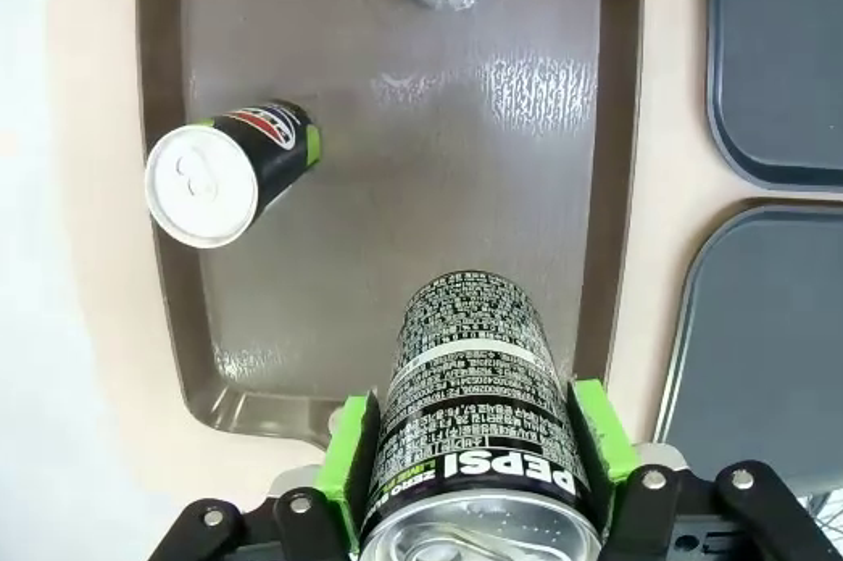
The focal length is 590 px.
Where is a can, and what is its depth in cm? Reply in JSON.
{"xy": [477, 519], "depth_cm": 10.0}
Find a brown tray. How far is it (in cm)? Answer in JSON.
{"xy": [481, 149], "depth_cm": 33.8}
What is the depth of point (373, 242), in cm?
35.9
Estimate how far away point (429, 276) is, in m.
0.365
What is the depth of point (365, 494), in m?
0.116
